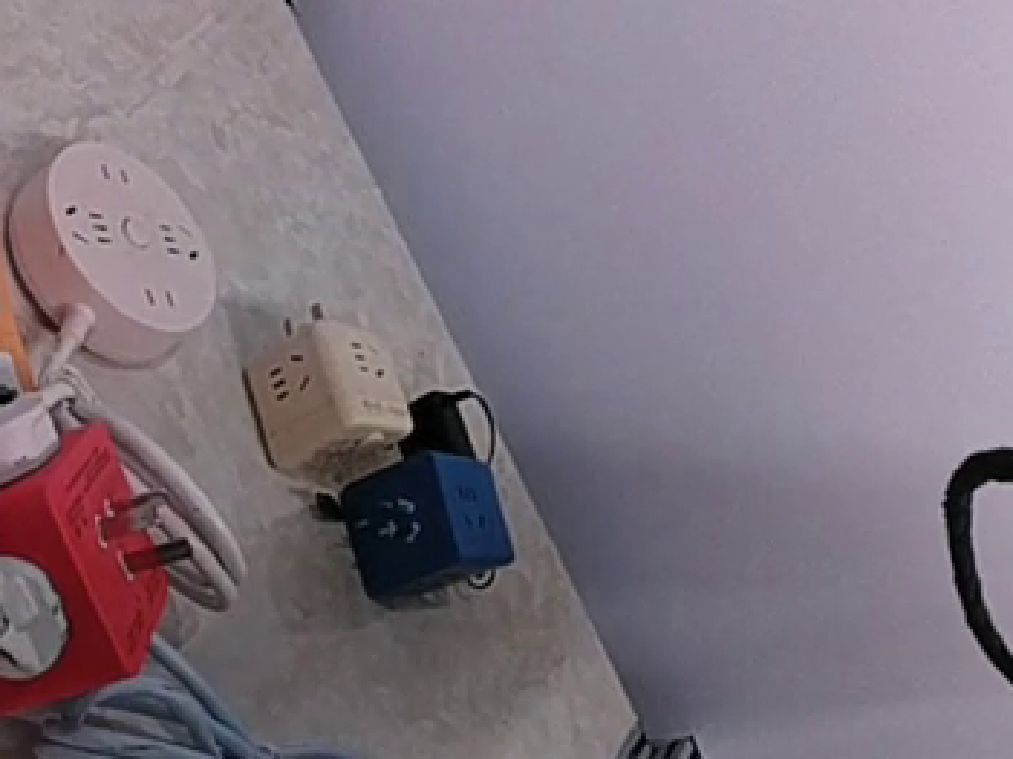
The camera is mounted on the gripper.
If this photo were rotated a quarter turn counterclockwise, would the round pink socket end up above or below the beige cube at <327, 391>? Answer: Below.
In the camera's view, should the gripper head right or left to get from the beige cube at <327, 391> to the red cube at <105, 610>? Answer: Left.
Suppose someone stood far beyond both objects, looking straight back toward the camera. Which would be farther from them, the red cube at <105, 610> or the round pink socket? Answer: The red cube.
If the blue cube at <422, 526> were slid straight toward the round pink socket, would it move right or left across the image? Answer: Left.
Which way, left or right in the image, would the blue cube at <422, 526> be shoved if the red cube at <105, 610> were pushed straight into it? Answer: Right.
